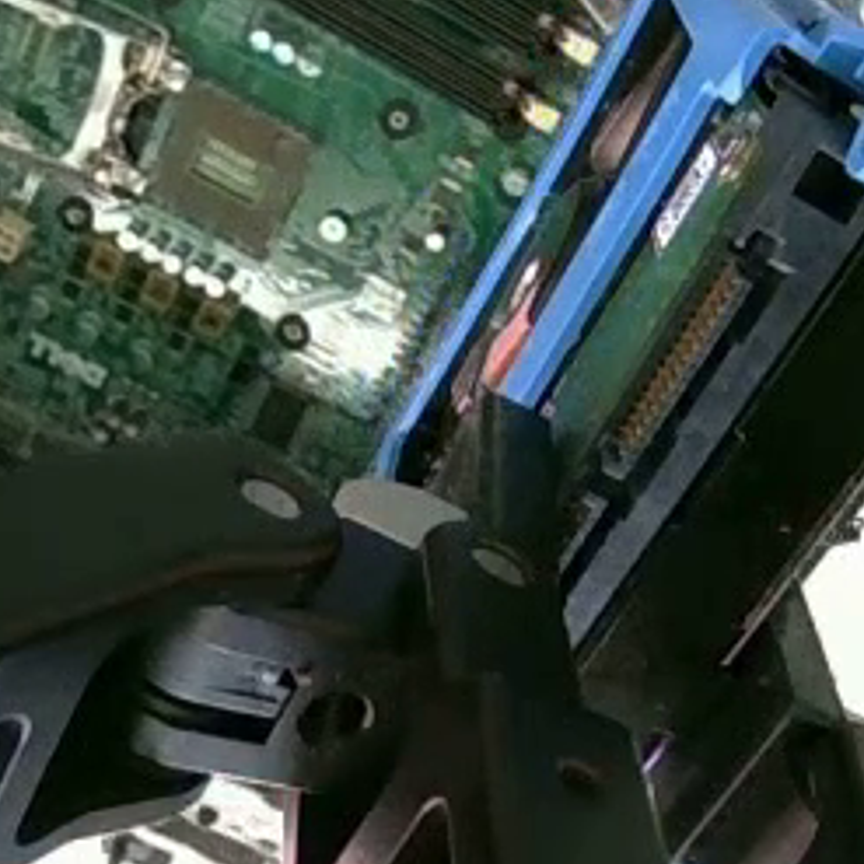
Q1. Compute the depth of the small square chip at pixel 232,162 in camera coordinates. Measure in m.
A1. 0.414 metres.

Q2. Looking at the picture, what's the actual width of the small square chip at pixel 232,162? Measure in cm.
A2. 4.2 centimetres.

